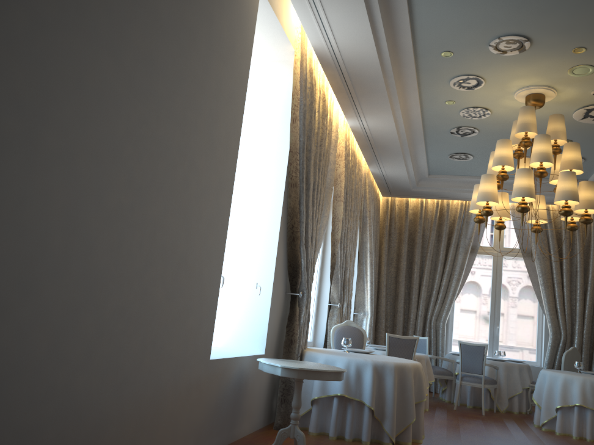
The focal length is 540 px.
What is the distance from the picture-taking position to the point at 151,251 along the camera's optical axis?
3.40 m

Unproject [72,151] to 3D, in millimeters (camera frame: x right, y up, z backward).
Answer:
(-1095, 349, -2644)

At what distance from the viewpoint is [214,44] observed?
4.06 m

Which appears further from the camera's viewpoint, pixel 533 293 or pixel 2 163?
pixel 533 293

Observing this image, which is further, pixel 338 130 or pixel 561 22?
pixel 338 130

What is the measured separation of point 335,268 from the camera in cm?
817

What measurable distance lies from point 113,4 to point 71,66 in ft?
1.67

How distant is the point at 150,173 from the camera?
332 centimetres

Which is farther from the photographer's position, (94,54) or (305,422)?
(305,422)

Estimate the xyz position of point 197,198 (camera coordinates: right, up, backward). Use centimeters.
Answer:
(-73, 17, -395)

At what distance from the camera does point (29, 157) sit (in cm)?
238

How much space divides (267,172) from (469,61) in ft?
8.82

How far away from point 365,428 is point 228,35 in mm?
3974

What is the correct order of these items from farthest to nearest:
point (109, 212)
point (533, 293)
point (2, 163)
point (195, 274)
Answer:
point (533, 293) → point (195, 274) → point (109, 212) → point (2, 163)

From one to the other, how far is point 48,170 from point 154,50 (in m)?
1.16

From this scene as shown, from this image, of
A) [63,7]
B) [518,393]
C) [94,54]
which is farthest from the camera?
[518,393]

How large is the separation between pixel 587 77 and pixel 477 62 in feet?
4.30

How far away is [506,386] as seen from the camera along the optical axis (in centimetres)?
924

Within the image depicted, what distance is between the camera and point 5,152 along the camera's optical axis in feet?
7.39

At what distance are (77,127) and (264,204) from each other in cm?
337

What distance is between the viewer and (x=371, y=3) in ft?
16.5

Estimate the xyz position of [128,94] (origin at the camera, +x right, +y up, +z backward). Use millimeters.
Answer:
(-950, 724, -3060)

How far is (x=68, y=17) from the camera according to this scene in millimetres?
2565
